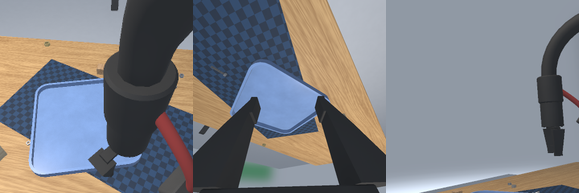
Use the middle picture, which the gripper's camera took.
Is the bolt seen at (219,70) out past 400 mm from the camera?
no
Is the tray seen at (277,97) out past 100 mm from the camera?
yes
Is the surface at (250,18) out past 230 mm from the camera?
no
